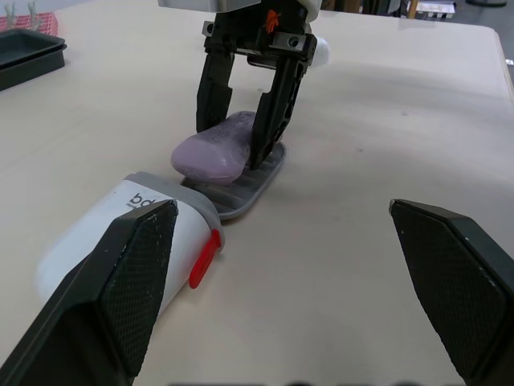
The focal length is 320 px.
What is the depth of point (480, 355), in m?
0.063
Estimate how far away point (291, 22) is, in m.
0.183
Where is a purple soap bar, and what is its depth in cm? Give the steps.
Location: (213, 156)
Endpoints: (181, 174), (251, 138)
Apparent span = √((251 − 181)² + (174 − 138)²) = 79 px
Actual span ≈ 5.1 cm
Depth = focal length × actual span ÷ apparent span = 320 × 5.1 ÷ 79 = 20.7 cm
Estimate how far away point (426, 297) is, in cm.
8.2
